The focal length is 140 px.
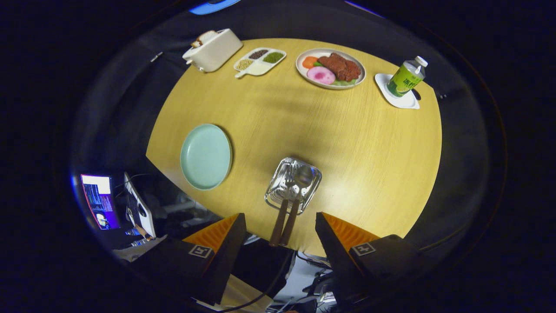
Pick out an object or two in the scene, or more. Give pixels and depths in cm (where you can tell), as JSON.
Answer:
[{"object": "white toaster", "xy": [213, 50]}, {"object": "white divided dish", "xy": [259, 61], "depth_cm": 36.1}, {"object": "white coaster", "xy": [404, 101]}, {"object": "wire cutlery holder", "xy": [293, 184]}, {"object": "green bottle", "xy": [407, 78]}, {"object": "fork", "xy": [281, 208]}]

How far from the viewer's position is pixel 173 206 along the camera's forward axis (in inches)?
42.28

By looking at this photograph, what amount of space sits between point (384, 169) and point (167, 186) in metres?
1.628

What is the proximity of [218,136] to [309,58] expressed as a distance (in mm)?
394

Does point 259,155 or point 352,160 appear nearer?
point 352,160

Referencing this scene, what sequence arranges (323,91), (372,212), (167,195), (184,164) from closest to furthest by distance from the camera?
(372,212) → (323,91) → (184,164) → (167,195)

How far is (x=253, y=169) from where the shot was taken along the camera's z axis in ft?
1.161

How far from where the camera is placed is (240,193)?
0.359 m

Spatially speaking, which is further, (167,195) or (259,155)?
(167,195)

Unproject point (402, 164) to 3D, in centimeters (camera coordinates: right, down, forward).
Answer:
(31.5, 0.5, 27.2)

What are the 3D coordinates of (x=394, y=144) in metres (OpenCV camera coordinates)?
(0.291, -0.052, 0.280)

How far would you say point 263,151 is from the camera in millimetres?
350

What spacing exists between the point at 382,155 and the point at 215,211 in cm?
49.9

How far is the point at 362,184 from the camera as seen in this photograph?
11.53 inches

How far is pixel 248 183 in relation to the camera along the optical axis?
1.166 feet

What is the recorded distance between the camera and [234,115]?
1.239ft

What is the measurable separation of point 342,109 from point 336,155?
0.138 metres

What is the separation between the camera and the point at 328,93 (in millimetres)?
326
